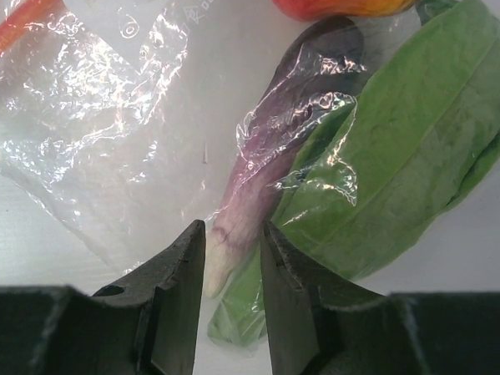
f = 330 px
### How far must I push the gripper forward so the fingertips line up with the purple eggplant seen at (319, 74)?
0.067 m

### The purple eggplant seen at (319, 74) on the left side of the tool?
no

